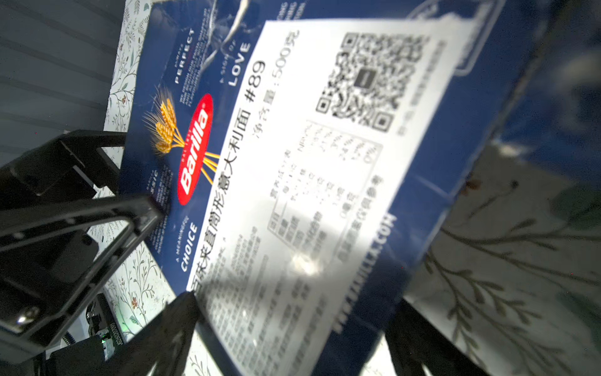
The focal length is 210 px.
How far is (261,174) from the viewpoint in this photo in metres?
0.073

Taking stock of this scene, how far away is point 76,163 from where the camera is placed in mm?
170

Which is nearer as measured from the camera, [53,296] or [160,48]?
[53,296]

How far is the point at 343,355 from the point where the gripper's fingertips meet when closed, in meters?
0.044

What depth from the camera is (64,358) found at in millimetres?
281

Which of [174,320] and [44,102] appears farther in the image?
[44,102]

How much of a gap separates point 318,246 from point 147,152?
0.129m

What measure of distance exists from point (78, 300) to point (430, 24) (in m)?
0.170

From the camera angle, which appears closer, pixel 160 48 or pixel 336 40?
pixel 336 40

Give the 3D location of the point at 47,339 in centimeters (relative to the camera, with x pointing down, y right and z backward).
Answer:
(6.8, -11.3, -9.8)

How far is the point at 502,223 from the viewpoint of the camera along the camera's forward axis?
92 mm

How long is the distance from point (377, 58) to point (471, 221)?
9.0cm

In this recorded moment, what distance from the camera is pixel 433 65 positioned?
46 millimetres

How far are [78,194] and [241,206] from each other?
17.9 centimetres

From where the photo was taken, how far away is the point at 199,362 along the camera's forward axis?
0.207m

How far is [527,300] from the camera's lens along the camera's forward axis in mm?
87

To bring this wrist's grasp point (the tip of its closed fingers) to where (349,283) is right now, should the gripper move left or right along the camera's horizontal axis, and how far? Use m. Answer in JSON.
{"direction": "right", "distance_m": 0.016}

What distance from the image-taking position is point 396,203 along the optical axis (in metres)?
0.048

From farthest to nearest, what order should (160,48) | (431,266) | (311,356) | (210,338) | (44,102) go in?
1. (44,102)
2. (160,48)
3. (431,266)
4. (210,338)
5. (311,356)

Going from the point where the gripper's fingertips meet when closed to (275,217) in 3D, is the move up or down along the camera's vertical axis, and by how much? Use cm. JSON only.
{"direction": "up", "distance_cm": 4.0}

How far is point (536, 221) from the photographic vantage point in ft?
0.285

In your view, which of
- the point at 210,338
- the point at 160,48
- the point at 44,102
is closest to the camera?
the point at 210,338

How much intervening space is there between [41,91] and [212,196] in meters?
0.552

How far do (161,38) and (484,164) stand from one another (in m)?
0.193

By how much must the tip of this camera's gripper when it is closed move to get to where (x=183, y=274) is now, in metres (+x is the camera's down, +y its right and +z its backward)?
(-0.011, -0.048, -0.003)

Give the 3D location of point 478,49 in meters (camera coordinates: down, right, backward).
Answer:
(-0.025, 0.037, -0.041)

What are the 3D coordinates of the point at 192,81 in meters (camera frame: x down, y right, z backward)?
(-0.048, -0.049, -0.107)
